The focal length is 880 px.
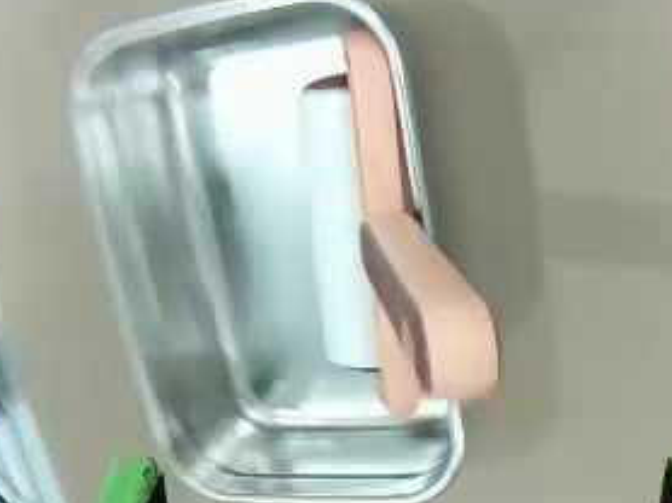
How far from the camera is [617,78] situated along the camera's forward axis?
0.991ft

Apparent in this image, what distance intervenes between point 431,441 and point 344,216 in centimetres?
10.1

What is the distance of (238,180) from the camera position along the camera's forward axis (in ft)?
1.199

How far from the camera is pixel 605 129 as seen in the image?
309mm

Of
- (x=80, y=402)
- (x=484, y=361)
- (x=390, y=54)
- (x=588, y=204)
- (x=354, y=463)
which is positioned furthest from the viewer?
(x=80, y=402)

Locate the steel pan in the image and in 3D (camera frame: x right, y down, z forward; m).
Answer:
(279, 252), at (-0.024, 0.000, 0.369)

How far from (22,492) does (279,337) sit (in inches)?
16.73

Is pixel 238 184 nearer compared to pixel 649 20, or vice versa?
pixel 649 20

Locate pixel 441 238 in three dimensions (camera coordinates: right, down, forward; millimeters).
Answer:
(41, -5, 343)

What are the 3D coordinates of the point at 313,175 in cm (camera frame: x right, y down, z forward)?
(-0.8, -2.7, 30.9)

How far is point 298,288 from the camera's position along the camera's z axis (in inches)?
14.56

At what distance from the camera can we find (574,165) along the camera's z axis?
0.317m

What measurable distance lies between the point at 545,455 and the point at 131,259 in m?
0.188

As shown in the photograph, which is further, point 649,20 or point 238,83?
point 238,83

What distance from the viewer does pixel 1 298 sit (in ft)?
1.425

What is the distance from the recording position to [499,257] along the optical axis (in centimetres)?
33.7

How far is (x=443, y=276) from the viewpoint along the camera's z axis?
0.203 meters

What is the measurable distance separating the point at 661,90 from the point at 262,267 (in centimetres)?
17.9
